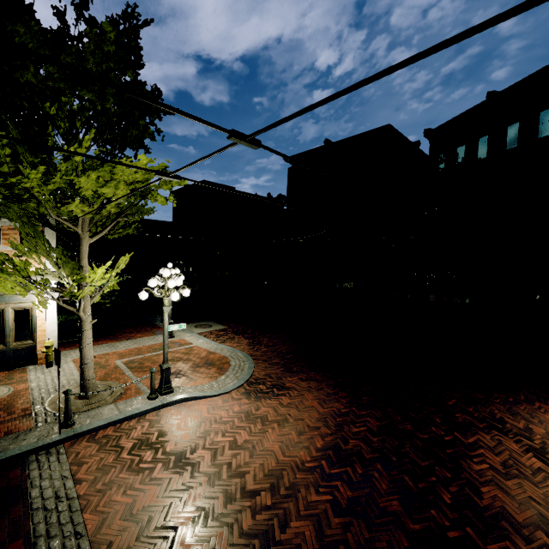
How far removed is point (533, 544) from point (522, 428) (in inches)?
156

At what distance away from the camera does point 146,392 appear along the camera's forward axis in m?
8.18

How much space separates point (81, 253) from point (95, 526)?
615 centimetres

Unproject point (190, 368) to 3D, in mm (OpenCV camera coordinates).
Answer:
(-3112, 3459, 10109)

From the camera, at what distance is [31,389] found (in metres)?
8.12

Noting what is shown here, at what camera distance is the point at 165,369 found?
8039 millimetres

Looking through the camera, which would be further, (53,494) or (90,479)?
(90,479)

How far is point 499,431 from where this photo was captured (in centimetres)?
705

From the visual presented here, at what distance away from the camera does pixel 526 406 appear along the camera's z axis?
8.40 m

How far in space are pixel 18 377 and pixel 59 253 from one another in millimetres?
5605

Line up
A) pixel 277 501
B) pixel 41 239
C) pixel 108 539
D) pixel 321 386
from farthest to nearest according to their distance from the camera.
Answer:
pixel 321 386
pixel 41 239
pixel 277 501
pixel 108 539

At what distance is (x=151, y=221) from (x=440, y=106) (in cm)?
8372

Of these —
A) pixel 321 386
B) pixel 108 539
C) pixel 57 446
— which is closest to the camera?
pixel 108 539

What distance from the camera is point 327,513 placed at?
461cm

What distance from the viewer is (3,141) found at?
4.68 metres

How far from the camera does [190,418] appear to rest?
283 inches

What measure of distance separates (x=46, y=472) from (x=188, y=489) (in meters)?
2.84

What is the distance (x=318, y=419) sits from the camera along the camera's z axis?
7.32 metres

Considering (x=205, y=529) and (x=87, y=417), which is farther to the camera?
(x=87, y=417)

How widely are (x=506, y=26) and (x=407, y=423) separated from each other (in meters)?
96.1

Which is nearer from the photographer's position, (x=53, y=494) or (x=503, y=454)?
(x=53, y=494)

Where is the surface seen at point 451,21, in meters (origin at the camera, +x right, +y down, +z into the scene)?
(44.53, -63.50, 69.00)

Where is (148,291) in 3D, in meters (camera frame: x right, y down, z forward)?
(-14.34, 1.91, 31.33)
